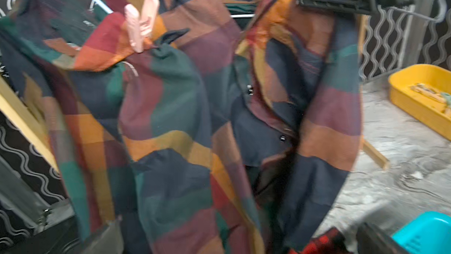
Which side of the jaws is the pink clothespin on in the picture, left or right?
Answer:
left
As seen in this image, should the gripper go up or down to move toward the pink clothespin?
Answer:
up
Would a 30 cm forward shift leave the gripper's fingertips beyond the pink clothespin?
Answer:
yes
